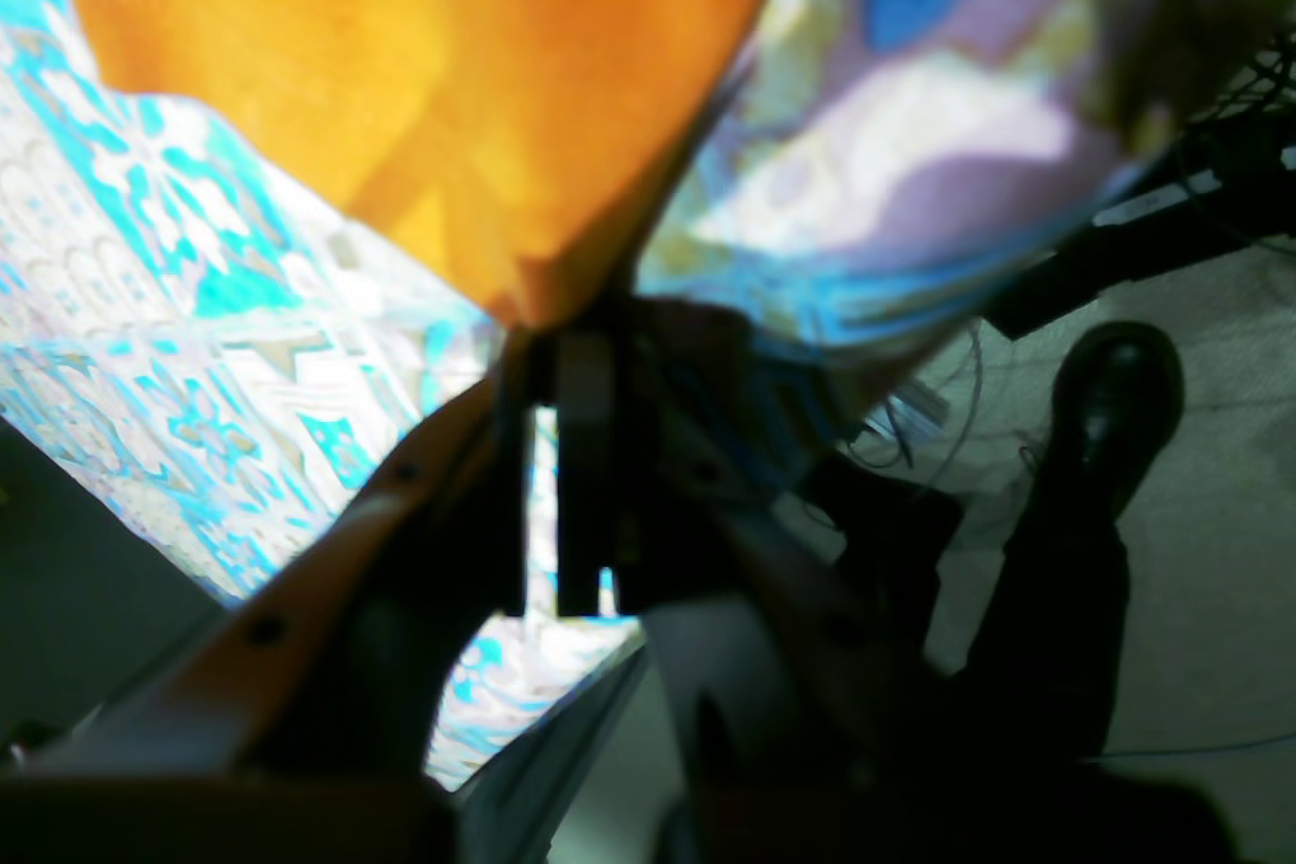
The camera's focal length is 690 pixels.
longest extent of the black shoe at 1116,391 (centimetres) = 19.2
distance the orange cloth at 466,84 to the black shoe at 1116,391 (centimetres) = 86.3
farther object (the black shoe at 1116,391 | the orange cloth at 466,84) = black shoe
